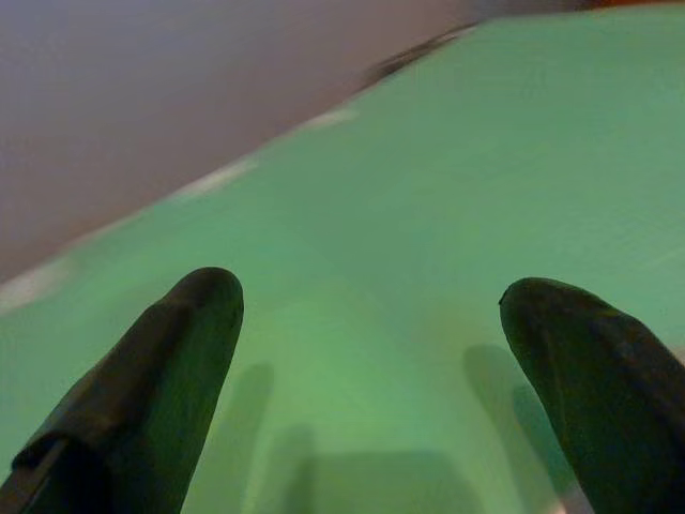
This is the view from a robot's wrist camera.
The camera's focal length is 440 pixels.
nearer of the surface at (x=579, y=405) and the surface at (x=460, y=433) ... The surface at (x=579, y=405)
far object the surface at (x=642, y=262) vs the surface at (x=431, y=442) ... The surface at (x=642, y=262)
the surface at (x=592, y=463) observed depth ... 7.2 centimetres
